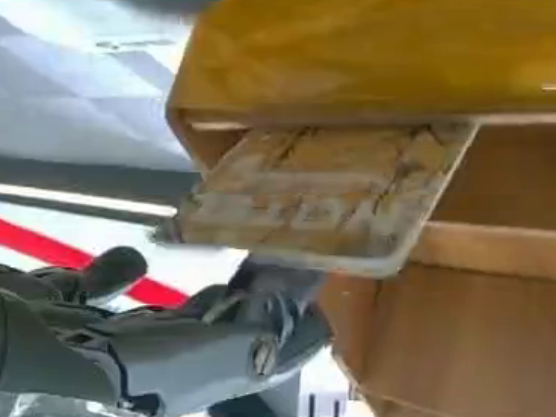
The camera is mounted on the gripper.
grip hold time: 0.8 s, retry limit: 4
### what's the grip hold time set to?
The grip hold time is 0.8 s.

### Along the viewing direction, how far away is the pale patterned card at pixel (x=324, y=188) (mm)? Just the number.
127

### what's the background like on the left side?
It's mostly white and grey, with a red diagonal stripe.

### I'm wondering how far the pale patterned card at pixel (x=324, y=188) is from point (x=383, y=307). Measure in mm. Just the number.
139

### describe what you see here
A dark grey robotic hand is at a flat, clear-edged card with a brown and gold pattern, next to an open yellow-orange box-like object with a tan interior.

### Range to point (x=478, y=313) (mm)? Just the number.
238

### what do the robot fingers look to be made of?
Dark grey plastic or metal

